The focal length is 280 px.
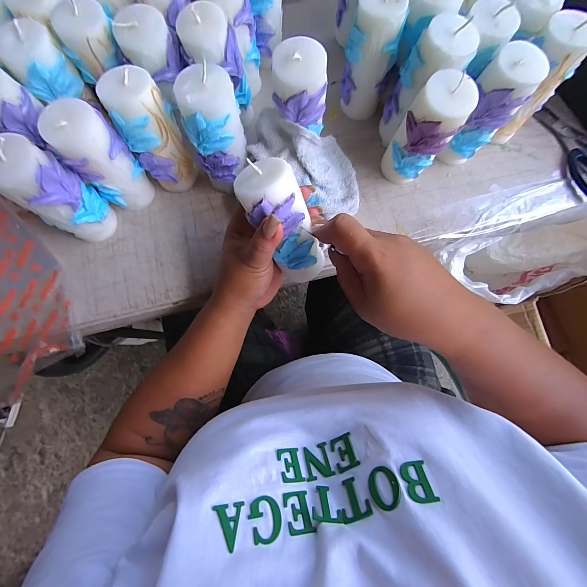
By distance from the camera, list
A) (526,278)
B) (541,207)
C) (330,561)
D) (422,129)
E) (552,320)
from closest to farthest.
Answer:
1. (330,561)
2. (422,129)
3. (541,207)
4. (526,278)
5. (552,320)

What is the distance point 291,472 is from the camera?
0.622 feet

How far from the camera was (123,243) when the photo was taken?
0.316m

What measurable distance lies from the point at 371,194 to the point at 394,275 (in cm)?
18.8

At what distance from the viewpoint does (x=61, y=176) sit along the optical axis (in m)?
0.237

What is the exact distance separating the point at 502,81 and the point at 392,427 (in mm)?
309

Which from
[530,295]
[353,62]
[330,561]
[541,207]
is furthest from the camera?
[530,295]

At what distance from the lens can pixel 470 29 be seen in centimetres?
23.9

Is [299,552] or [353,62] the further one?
[353,62]

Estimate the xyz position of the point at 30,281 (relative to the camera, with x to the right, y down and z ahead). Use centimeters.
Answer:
(-28.7, -1.4, 30.1)

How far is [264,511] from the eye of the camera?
167 mm

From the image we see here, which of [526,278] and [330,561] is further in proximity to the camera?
[526,278]

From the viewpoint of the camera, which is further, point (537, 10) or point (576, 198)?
point (576, 198)

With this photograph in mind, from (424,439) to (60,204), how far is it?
1.153 feet

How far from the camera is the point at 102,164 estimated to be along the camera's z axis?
247mm

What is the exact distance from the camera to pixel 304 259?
25.4 cm

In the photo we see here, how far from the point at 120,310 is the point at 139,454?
14.8 centimetres

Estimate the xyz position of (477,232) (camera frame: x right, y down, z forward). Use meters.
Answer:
(0.222, -0.074, 0.334)

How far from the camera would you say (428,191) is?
0.335 m

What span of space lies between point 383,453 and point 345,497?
0.036 m

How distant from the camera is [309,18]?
1.247ft

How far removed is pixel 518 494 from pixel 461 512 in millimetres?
40

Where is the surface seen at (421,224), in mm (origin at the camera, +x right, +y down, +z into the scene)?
(152, -82, 329)
